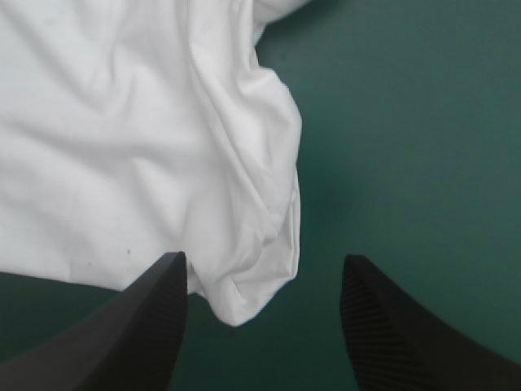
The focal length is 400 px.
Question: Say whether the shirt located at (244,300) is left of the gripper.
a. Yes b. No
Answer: a

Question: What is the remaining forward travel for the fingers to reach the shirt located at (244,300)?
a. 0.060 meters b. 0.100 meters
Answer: b

